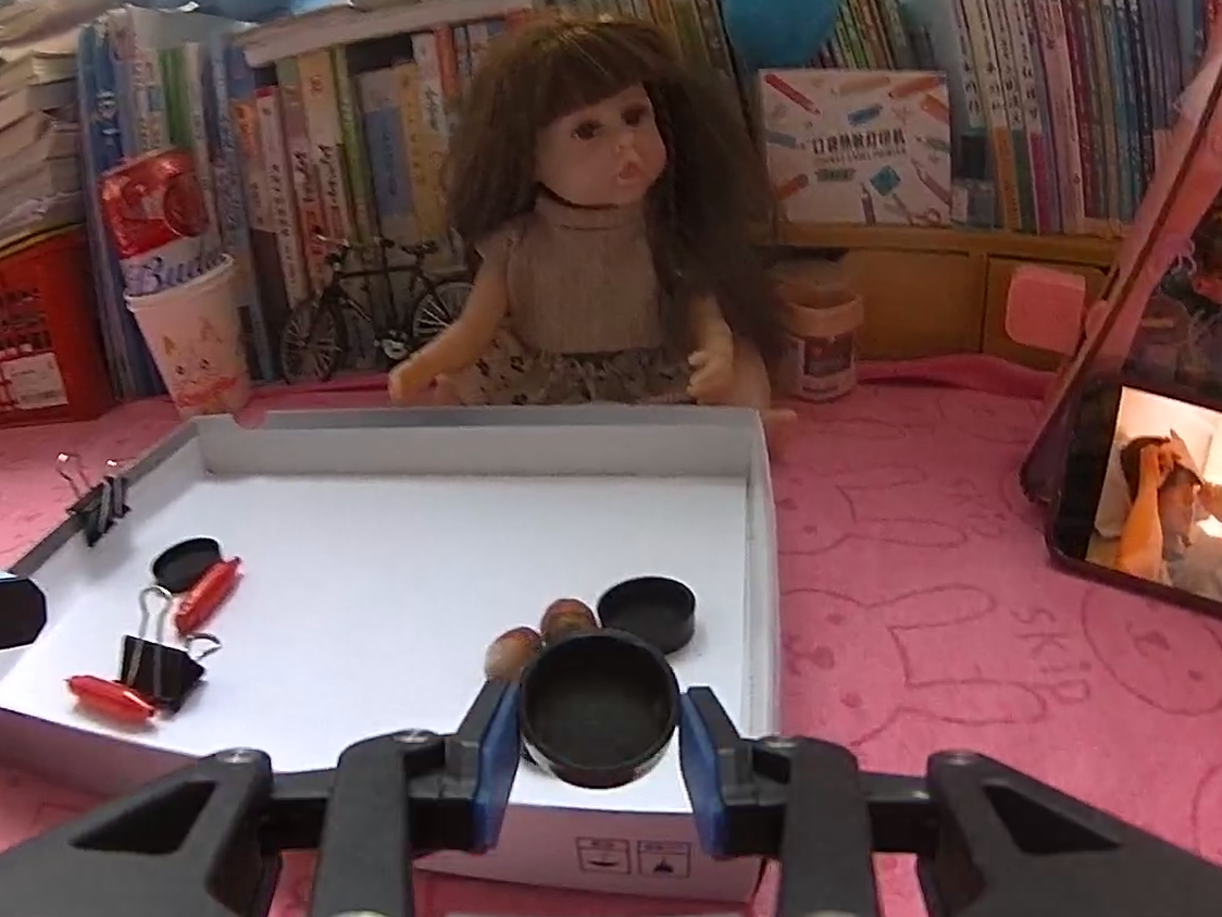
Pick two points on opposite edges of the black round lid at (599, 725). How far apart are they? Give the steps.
Actual span ≈ 3.0 cm
Edge pixels: (599, 631), (599, 788)
Span in the image = 788 − 631 = 157 px
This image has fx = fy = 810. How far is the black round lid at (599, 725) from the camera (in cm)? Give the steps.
Depth = focal length × actual span / span in the image = 810 × 3.0 / 157 = 15.5 cm
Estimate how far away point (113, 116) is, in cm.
45.0
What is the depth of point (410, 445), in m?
0.39
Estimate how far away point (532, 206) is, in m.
0.40
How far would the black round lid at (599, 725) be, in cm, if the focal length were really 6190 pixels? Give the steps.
Depth = focal length × actual span / span in the image = 6190 × 3.0 / 157 = 118.3 cm
